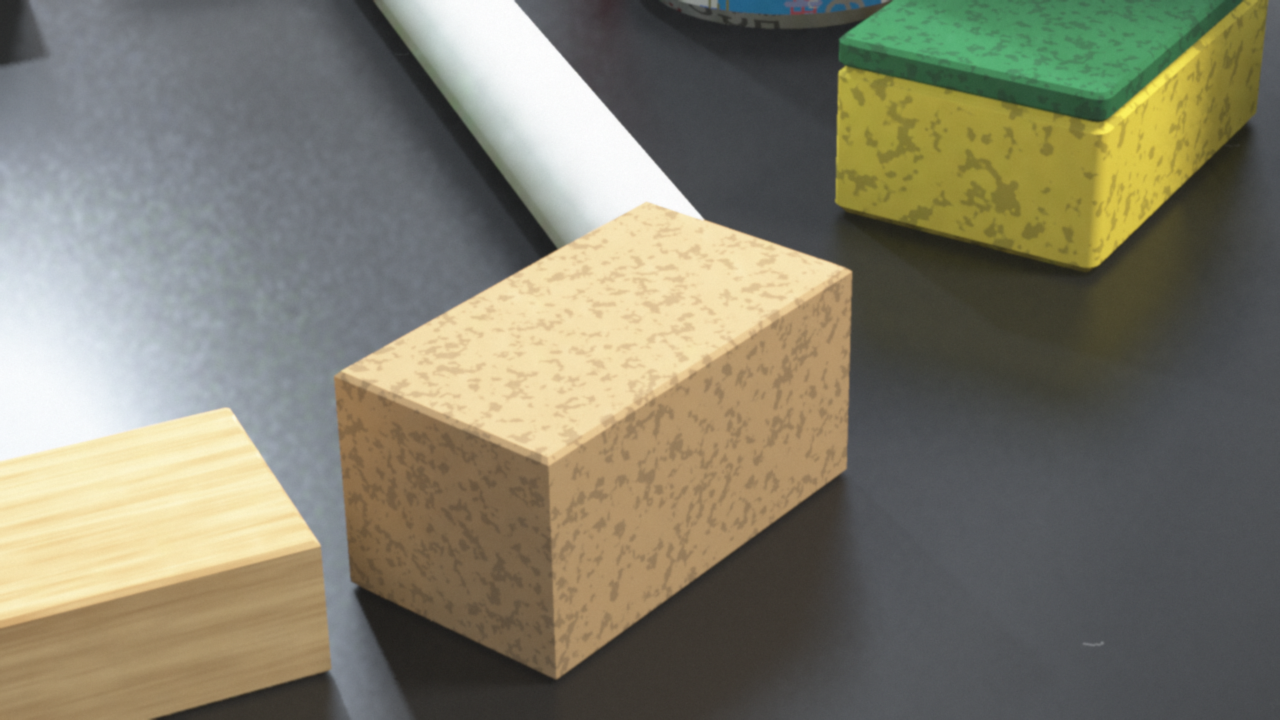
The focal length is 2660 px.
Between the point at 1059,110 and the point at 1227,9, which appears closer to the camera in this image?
the point at 1059,110

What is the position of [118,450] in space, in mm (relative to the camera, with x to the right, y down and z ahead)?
(-81, 14, 414)

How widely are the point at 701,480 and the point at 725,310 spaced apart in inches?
1.07

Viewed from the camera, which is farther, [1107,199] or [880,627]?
[1107,199]

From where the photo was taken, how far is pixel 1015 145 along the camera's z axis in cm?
50.7

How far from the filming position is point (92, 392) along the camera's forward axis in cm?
47.8

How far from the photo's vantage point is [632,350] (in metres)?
0.41

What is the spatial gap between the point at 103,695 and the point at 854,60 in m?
0.21

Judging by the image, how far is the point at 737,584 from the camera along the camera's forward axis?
16.58 inches

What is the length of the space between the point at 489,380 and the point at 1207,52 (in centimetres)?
20.2

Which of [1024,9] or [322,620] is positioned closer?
[322,620]

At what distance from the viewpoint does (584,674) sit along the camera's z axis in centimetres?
40.1

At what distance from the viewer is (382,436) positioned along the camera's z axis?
402 mm

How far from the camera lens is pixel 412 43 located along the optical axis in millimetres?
587

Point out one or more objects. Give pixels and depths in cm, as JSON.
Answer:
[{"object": "box", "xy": [594, 432], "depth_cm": 38.7}]

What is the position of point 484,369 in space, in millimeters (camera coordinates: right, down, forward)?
(-24, 1, 403)

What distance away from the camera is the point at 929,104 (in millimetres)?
513

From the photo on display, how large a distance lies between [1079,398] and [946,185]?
2.59 inches
